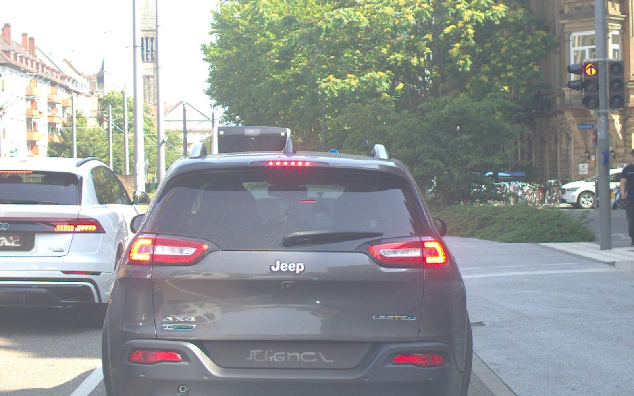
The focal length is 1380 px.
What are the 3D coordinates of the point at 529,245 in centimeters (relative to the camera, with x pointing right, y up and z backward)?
(398, -88, -2594)

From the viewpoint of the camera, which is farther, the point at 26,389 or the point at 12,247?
the point at 12,247

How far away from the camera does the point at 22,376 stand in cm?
1020

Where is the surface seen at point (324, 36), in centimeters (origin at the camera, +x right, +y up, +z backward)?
(35, 742, -6406)

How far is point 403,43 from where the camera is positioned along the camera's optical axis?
62.2 meters

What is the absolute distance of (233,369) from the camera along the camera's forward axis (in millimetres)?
6356

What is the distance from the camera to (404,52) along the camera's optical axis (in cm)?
6497

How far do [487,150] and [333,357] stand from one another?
100 feet

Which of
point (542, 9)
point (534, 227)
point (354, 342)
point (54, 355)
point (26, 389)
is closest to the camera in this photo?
point (354, 342)

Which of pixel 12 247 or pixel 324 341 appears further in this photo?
pixel 12 247

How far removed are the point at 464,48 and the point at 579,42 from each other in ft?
16.7

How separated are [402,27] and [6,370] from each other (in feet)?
179

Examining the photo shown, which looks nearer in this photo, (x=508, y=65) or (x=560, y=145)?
(x=508, y=65)

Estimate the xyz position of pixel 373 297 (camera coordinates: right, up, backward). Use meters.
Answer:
(0.26, -0.46, -6.36)

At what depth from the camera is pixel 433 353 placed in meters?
6.39

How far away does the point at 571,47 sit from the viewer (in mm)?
65788

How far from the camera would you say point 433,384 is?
6.30 m

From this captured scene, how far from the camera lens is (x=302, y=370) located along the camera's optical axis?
638 centimetres

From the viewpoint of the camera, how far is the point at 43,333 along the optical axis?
13.0m

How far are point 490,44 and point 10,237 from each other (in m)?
51.9

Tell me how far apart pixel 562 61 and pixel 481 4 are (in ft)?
25.5

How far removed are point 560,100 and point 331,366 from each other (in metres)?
65.4

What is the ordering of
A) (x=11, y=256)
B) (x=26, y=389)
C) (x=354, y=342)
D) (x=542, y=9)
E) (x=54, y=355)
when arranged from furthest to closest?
(x=542, y=9) → (x=11, y=256) → (x=54, y=355) → (x=26, y=389) → (x=354, y=342)
